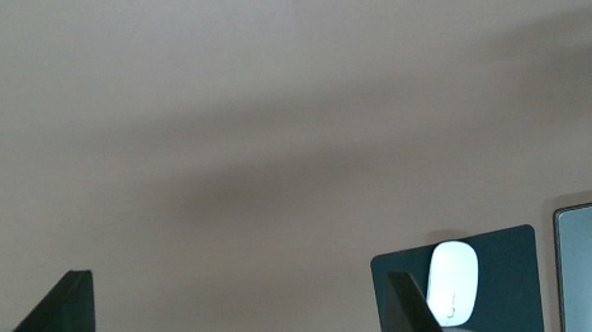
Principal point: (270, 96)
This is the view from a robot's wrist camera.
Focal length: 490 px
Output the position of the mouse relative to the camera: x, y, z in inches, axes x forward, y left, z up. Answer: (23.1, -8.6, -8.0)
